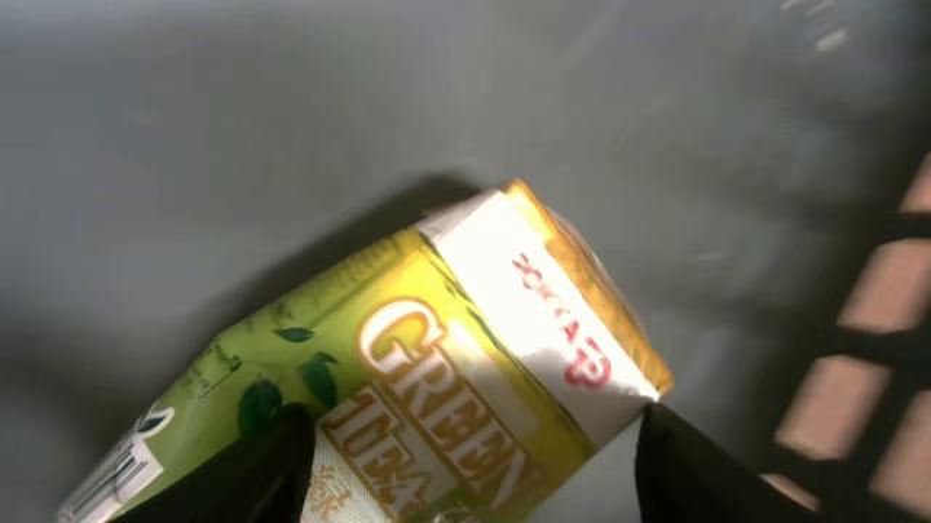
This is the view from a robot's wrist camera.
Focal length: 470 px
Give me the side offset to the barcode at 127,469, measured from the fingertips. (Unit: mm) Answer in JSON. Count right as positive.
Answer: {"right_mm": -60}
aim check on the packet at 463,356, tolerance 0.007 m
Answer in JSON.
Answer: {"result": false}
